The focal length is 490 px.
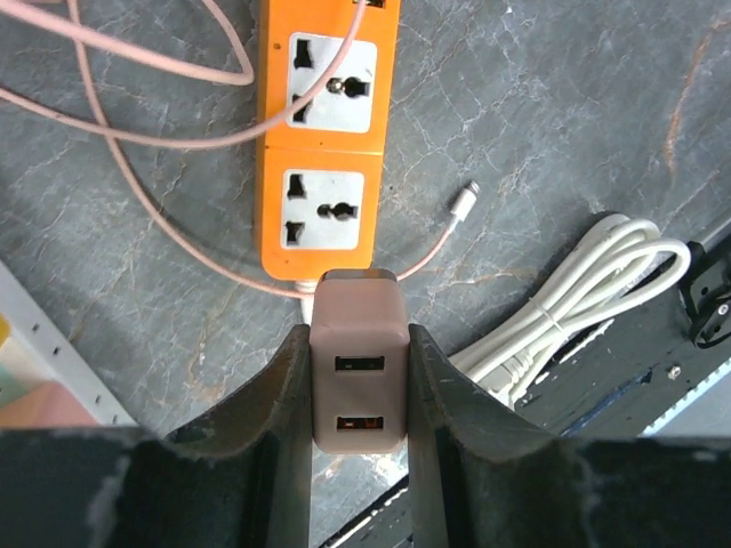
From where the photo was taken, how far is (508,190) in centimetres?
26.5

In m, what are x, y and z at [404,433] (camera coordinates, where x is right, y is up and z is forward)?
(0.011, -0.044, 0.136)

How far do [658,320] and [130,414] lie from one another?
0.334m

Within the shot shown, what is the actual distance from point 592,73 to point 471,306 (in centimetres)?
13.9

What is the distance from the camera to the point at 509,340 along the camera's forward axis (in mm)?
280

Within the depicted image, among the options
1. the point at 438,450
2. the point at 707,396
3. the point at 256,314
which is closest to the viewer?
the point at 438,450

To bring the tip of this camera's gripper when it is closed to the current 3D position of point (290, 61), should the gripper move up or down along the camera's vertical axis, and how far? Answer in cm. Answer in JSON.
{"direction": "up", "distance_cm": 9.7}

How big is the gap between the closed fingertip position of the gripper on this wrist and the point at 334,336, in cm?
2.3

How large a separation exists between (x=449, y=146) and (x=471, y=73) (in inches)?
1.39

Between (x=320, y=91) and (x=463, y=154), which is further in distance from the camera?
(x=463, y=154)

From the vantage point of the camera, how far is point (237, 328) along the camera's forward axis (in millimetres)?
246

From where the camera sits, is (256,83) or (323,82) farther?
(256,83)

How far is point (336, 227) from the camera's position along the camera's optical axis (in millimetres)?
210

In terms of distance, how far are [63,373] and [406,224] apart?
0.168 m

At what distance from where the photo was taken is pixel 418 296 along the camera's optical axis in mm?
272

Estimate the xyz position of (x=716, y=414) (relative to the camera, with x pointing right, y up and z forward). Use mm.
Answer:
(289, -116, 399)

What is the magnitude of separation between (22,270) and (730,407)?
50.0 centimetres

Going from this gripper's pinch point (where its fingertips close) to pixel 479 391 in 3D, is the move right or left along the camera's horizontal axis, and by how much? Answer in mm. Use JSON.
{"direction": "right", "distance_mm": 23}

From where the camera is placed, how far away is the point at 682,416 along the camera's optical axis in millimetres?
385

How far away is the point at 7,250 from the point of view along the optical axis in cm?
20.3

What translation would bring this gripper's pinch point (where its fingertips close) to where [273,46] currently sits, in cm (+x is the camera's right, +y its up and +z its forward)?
(-3.2, 10.1, 2.9)

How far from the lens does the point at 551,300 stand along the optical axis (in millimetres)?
278

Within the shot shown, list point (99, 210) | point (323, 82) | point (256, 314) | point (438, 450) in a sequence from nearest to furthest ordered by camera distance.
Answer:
point (438, 450), point (323, 82), point (99, 210), point (256, 314)

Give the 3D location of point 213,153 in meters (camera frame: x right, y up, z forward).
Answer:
(-0.066, 0.052, 0.214)

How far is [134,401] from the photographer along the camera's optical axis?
0.797 feet

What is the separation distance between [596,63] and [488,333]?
0.520ft

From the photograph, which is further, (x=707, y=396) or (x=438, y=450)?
(x=707, y=396)
